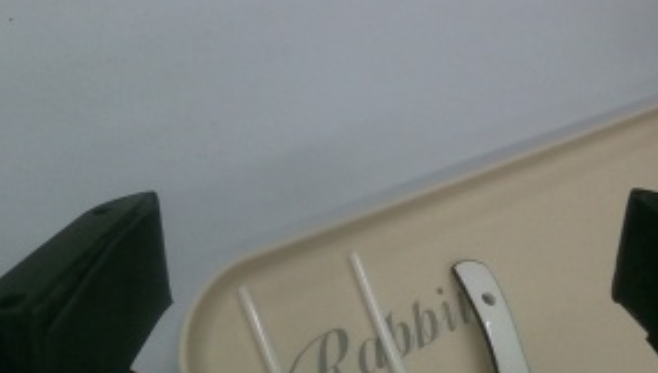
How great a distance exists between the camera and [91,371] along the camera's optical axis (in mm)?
71

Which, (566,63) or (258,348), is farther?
(566,63)

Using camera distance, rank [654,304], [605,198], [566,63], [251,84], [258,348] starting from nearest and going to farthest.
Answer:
[654,304] < [258,348] < [251,84] < [605,198] < [566,63]

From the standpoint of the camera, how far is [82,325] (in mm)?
69

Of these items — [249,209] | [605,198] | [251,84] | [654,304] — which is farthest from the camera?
[605,198]

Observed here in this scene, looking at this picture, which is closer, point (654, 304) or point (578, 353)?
point (654, 304)

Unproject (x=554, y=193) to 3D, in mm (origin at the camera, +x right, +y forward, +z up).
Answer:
(115, 253, -4)

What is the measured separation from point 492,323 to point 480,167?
7.7 cm

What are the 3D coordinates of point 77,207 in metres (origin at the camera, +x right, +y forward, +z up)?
(-0.095, 0.192, -0.008)

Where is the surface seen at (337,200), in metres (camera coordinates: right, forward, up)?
(0.004, 0.222, -0.006)

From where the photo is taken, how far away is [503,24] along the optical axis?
315mm

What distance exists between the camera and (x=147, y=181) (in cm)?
20.4

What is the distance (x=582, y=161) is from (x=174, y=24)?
0.224 m

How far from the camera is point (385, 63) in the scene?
0.886ft

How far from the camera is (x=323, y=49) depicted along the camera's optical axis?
0.862 ft

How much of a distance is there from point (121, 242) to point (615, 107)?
0.312m

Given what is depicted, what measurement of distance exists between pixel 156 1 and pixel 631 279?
0.786ft

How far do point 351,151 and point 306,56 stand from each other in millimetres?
59

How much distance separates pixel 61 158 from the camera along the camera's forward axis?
0.199m

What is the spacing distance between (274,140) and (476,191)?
3.88 inches

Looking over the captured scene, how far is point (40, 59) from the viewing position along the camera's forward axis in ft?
0.712

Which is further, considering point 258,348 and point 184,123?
point 184,123

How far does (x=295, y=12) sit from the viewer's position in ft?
0.886
